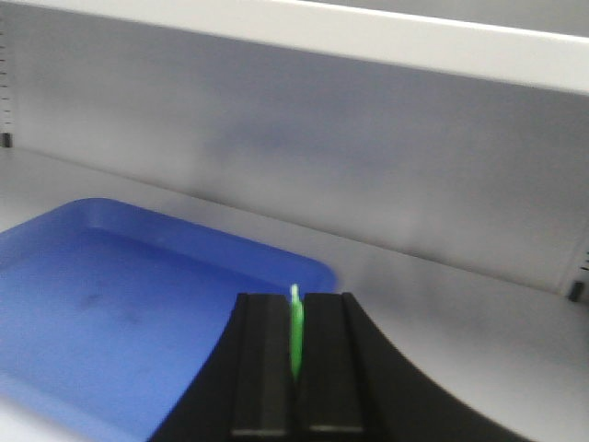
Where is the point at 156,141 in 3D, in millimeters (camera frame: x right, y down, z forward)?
(-200, -96, 672)

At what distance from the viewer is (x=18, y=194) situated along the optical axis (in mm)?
614

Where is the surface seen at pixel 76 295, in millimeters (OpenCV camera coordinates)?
(-202, 83, 431)

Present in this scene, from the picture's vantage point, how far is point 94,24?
25.06 inches

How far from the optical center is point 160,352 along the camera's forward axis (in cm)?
37.9

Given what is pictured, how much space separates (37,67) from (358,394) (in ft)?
2.535

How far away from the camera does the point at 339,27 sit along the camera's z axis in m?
0.177

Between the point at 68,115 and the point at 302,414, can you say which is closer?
the point at 302,414

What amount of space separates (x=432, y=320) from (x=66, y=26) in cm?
62.3

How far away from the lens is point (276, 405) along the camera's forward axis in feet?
0.242

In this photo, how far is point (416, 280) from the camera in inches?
21.22

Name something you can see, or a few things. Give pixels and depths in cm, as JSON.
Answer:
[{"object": "back wall", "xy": [322, 157], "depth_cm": 59.7}, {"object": "green spoon", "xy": [295, 336], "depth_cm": 9.5}]

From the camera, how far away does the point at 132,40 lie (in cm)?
62.7

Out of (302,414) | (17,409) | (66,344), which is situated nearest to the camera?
(302,414)

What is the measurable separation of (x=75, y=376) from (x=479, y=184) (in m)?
0.460

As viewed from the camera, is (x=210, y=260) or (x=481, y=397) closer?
(x=481, y=397)

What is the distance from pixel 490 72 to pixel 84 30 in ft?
2.082

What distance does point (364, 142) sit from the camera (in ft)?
1.878
